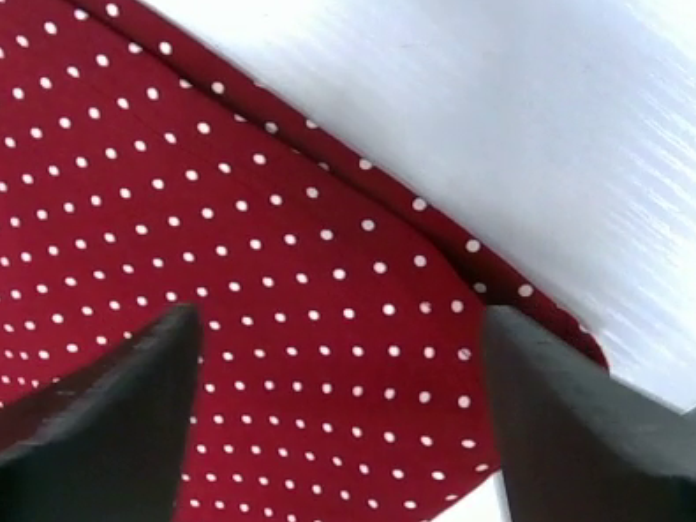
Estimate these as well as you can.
- Find the real distance, not the image one, between pixel (462, 508) and pixel (90, 238). Answer in a sentence.
- The actual distance between pixel (462, 508) and pixel (90, 238) is close to 0.148 m.
- Compute the norm of the vector from pixel (416, 305) to pixel (360, 37). Answer in a sentence.
- Pixel (416, 305) and pixel (360, 37) sit about 0.073 m from each other.
- Pixel (545, 311) from pixel (443, 374), distance? Answer in a sentence.
- Pixel (545, 311) and pixel (443, 374) sit about 0.035 m from each other.
